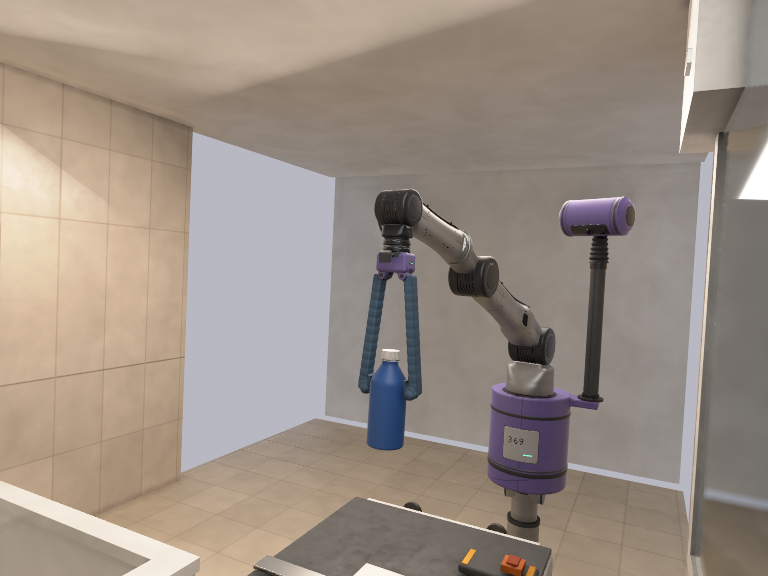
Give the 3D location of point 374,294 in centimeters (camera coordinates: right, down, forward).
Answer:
(-2.2, 1.5, 122.8)

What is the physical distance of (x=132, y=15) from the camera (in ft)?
6.87

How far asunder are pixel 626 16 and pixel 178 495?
146.16 inches

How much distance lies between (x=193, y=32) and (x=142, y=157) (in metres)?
1.46

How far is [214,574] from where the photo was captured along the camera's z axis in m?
2.73

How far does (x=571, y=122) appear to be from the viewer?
324.6cm

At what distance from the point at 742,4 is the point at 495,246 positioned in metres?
3.71

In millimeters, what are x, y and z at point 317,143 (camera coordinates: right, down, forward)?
(-514, -1117, 4115)

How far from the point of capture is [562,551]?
3.12 meters

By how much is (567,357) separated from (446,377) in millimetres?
1142

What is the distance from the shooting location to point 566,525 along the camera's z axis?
11.332 ft

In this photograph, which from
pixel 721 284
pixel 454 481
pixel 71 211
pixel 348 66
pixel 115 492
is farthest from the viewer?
pixel 454 481

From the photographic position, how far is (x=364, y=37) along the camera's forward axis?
7.197 feet

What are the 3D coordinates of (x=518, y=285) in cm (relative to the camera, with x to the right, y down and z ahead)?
(121.6, -2.3, 481.5)

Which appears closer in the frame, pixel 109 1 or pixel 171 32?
pixel 109 1

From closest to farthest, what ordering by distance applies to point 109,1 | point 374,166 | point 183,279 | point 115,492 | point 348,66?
point 109,1, point 348,66, point 115,492, point 183,279, point 374,166

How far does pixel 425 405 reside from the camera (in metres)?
5.23

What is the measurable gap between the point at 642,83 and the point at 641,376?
2643 mm

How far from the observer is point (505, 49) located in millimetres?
2245

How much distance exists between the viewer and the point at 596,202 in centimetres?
184.4

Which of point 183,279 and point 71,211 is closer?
point 71,211

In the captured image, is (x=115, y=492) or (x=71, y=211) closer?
(x=71, y=211)

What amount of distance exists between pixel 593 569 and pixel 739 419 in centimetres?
237.5
